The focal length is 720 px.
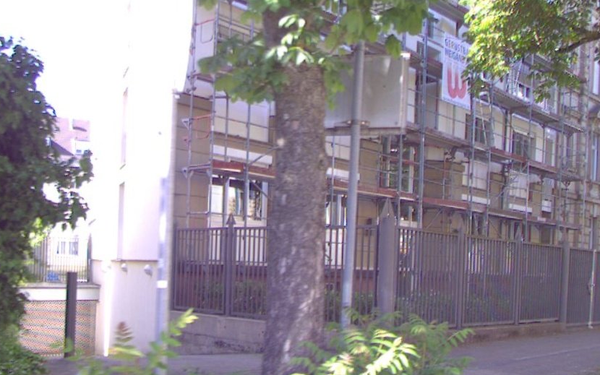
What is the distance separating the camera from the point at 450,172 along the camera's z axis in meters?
25.2

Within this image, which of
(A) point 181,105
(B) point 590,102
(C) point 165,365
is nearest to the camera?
(A) point 181,105

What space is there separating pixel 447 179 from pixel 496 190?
3600 mm

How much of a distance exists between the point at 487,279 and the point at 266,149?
21.2ft

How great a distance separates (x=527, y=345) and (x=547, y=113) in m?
18.0

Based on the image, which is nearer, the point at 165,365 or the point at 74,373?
the point at 74,373

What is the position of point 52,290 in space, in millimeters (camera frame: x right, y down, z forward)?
(-9973, 3971, 27857)

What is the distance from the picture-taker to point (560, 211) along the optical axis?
32127mm

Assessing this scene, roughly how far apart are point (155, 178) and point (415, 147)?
1040 cm

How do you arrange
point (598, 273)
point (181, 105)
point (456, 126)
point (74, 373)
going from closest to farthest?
point (181, 105) → point (74, 373) → point (598, 273) → point (456, 126)

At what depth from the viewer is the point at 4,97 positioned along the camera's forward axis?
5.77 metres

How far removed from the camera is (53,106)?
6770mm

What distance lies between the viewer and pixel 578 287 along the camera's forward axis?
18.0 m

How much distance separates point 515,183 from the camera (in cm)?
2937

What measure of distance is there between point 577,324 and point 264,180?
8.60 meters

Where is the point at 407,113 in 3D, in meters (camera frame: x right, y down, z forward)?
(0.90, -0.59, 6.34)

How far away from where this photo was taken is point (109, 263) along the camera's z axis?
26147 millimetres

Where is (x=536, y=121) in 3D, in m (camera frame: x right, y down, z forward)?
(9.41, -2.47, 30.36)

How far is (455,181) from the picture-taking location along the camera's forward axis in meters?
25.2

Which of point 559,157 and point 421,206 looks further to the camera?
point 559,157

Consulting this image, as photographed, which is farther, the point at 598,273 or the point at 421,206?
the point at 421,206

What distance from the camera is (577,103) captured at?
3403cm

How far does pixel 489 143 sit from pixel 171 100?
2238 centimetres
